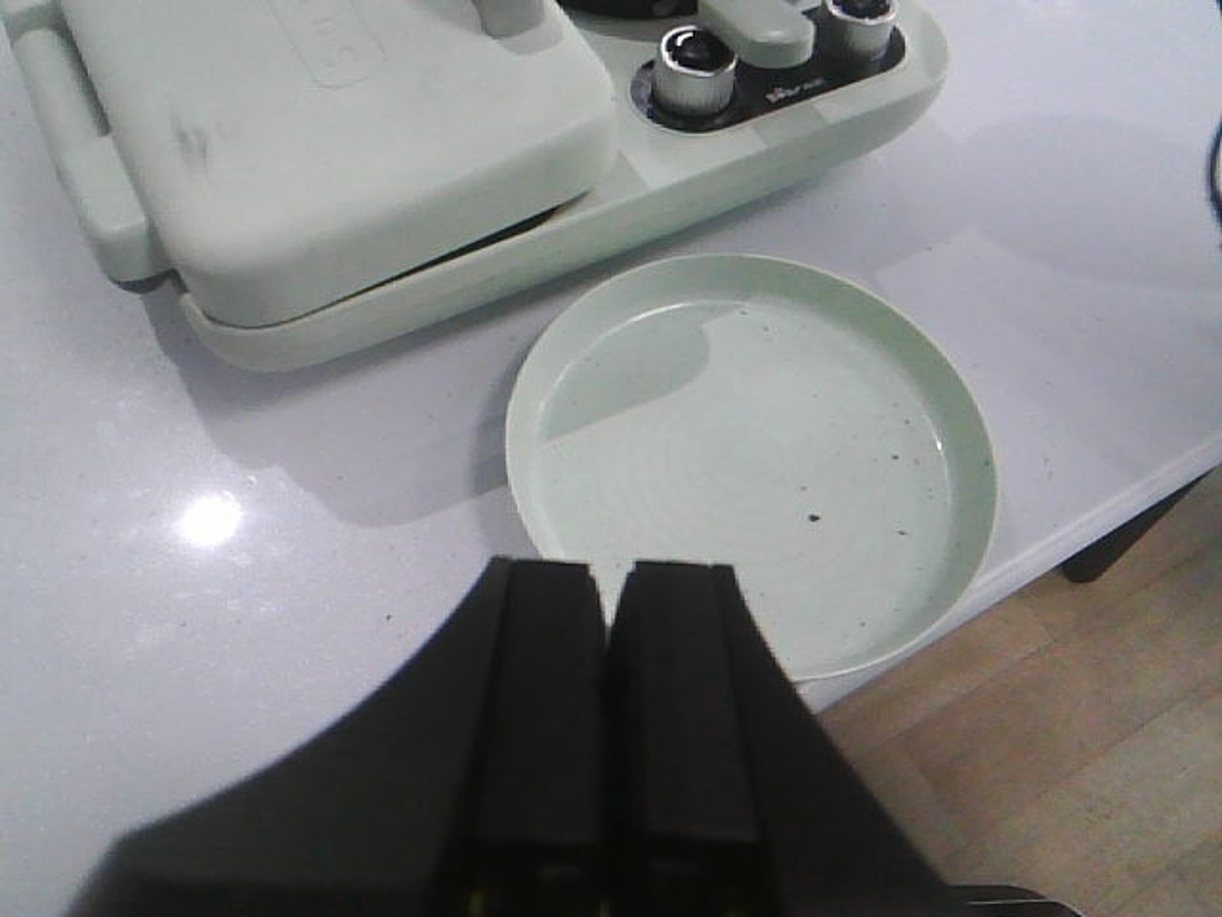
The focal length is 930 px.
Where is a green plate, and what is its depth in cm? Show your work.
Pixel: (722, 409)
Edge pixels: (524, 366), (988, 543)
Size in pixels = √((988 − 524)² + (543 − 366)²) = 497 px
Physical size ≈ 18.4 cm
Distance = focal length × physical size ÷ size in pixels = 930 × 18.4 ÷ 497 = 34.4 cm
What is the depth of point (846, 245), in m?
0.438
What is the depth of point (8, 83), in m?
0.463
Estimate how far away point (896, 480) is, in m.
0.366
